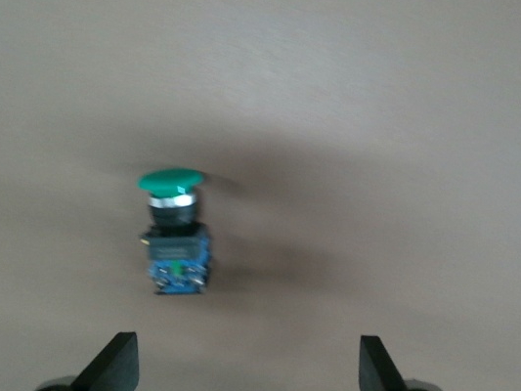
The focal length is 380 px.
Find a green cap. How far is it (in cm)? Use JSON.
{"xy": [167, 183], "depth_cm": 22.3}
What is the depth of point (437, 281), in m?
0.28
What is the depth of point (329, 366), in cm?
29.2
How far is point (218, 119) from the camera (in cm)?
24.7
